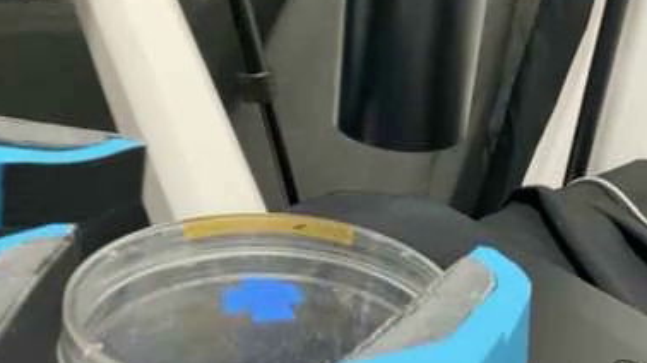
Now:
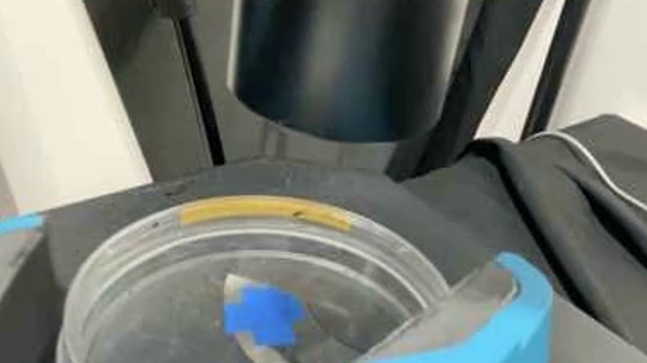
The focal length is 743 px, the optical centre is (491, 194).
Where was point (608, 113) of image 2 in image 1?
[640, 159]
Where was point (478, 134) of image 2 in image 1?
[524, 182]
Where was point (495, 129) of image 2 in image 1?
[539, 178]
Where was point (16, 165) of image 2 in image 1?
[177, 202]
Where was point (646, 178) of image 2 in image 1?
out of view
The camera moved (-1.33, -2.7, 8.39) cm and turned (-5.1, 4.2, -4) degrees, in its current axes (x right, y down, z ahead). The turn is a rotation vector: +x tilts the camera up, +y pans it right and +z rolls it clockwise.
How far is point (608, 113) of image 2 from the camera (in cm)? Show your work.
Same point in image 1: (640, 159)
Lens distortion: small
Corrected for the turn = (640, 159) rotated by (5.1, -4.2, 4) degrees = (589, 102)
Shift in x = 589 - 608 = -19 px
Pixels from centre = 589 - 491 = 98 px
Depth = (focal length * move right - pixels from centre * move ahead) / shift = (743 * (-1.33) - 98 * 8.39) / (-19) = (-988.19 - 822.22) / (-19) = -1810.41 / (-19) = 95.3 cm
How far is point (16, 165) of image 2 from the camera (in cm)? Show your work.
Same point in image 1: (177, 202)
Lens distortion: too large to triangulate
Depth ~ 23.8 cm
